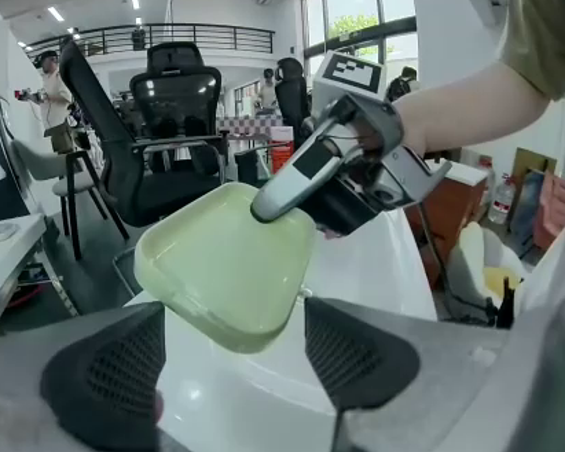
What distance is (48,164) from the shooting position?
0.592m

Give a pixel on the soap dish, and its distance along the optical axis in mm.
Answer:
(227, 263), 125 mm

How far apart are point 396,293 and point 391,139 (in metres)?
0.271

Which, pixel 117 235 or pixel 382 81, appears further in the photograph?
pixel 117 235

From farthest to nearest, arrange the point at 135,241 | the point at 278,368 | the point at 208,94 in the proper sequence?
the point at 135,241
the point at 208,94
the point at 278,368

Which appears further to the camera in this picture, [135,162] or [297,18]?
[297,18]

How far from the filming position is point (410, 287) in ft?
1.104

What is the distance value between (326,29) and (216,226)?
21.079 feet

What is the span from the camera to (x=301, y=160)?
15.8cm

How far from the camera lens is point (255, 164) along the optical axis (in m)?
0.367

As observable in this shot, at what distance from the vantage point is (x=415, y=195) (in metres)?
0.171

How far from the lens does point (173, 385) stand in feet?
0.561

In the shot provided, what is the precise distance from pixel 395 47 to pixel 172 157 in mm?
4856

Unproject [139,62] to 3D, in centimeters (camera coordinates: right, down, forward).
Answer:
(-342.2, -415.8, 341.3)

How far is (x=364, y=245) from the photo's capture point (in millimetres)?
435

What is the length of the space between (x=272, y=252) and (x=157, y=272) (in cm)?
8.0

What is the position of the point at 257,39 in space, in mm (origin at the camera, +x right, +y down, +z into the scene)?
(-445, -5735, 4900)

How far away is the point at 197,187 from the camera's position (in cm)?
76.6
